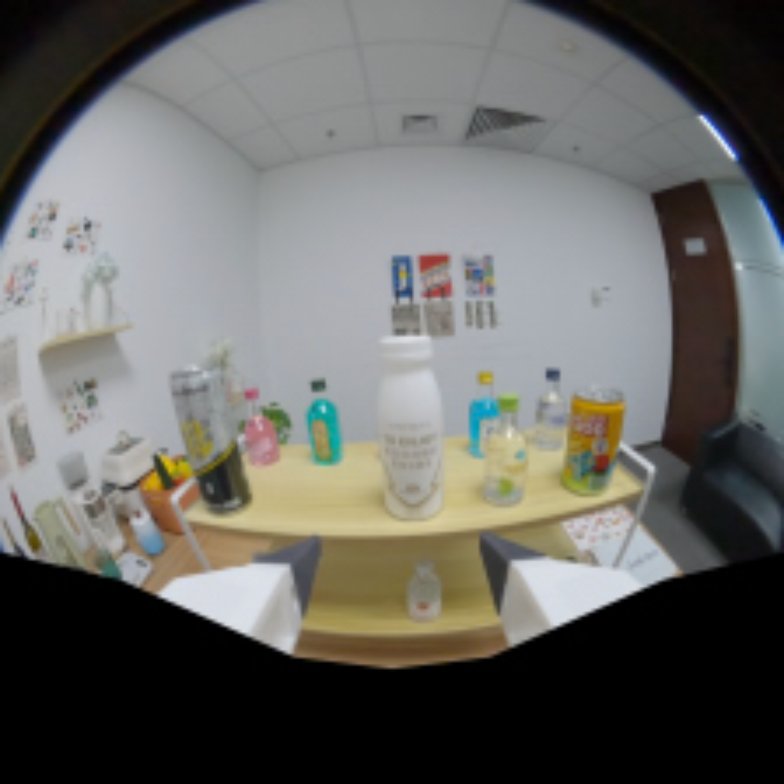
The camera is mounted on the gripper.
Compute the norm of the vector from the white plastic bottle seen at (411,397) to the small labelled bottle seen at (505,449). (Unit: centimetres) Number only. 9.2
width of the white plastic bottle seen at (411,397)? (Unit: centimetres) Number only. 4.8
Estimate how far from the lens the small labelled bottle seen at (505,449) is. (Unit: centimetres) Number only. 23.7
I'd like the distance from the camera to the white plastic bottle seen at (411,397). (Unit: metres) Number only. 0.220
